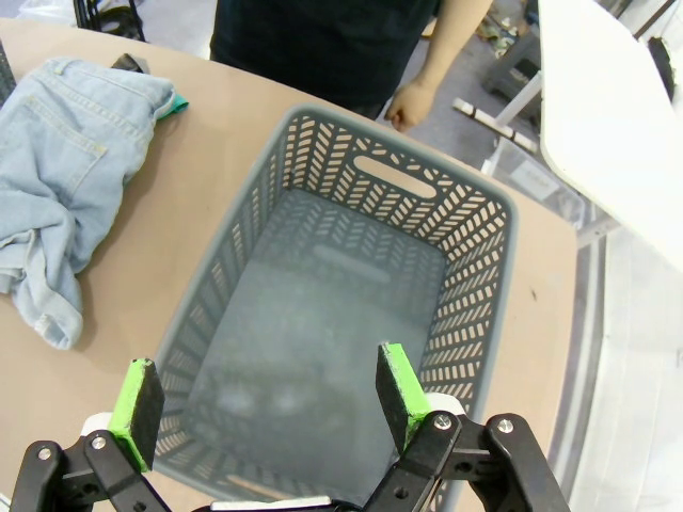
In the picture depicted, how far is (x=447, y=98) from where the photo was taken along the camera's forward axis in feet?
5.609

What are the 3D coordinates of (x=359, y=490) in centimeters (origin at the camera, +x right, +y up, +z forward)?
(1.7, -21.3, 32.4)

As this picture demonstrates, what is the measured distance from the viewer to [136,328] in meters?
0.332

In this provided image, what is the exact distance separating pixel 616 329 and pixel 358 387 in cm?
152.0

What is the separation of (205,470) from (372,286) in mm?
241

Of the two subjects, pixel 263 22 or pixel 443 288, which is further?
pixel 263 22

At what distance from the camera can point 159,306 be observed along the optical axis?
1.128 ft

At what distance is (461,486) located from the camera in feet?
0.739

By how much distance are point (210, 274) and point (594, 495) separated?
1572mm

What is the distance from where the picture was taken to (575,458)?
1.229 meters

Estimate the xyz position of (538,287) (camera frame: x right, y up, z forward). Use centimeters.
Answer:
(24.8, -2.8, 44.5)

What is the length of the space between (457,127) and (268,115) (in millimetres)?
1442

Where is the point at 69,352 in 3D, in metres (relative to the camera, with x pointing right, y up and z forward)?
(-0.265, -0.086, 0.306)

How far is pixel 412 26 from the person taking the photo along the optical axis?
476 millimetres

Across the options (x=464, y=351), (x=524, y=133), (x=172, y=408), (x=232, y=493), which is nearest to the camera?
(x=232, y=493)

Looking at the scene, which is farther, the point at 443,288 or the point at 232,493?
the point at 443,288

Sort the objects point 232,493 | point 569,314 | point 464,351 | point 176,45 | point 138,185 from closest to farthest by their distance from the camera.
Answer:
point 232,493 < point 464,351 < point 138,185 < point 569,314 < point 176,45

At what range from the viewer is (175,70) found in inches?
17.36

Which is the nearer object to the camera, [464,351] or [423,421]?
[423,421]

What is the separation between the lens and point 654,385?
3.342ft

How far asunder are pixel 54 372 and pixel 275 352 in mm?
228

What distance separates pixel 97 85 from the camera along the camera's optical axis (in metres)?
0.313

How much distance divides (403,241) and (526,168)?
1440 millimetres
